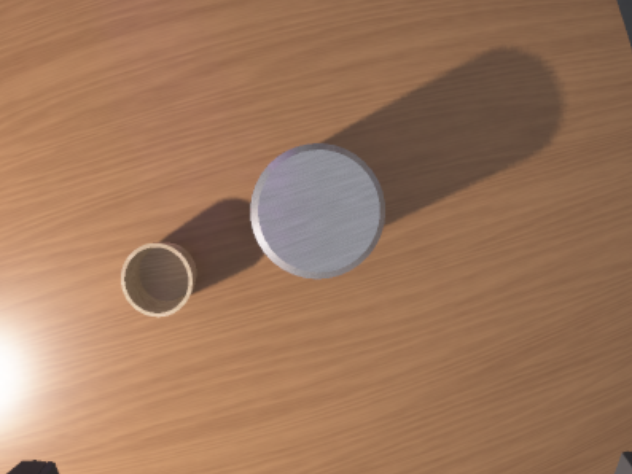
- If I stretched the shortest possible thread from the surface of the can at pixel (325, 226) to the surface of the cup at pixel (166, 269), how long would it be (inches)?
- 1.9 in
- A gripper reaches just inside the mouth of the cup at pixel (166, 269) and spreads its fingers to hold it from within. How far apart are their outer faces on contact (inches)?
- 1.7 in
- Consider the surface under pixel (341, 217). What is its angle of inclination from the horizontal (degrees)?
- 0°
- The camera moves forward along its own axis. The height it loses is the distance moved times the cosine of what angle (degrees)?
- 7°
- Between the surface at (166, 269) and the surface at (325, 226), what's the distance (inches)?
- 5.9 in
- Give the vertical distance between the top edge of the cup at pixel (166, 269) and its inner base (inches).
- 1.5 in
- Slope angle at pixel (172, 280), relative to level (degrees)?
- 0°
